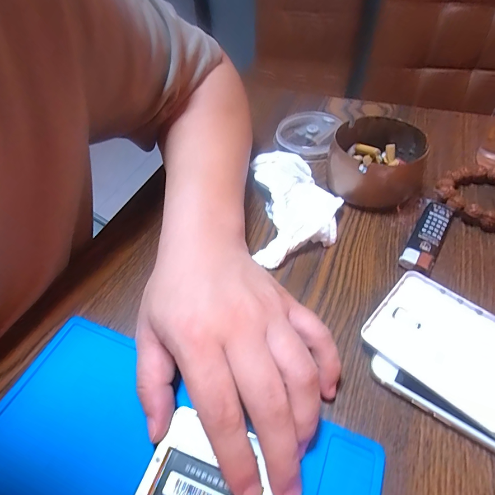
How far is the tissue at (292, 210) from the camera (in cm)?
31.1
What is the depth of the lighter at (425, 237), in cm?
27.9
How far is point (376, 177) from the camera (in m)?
0.30
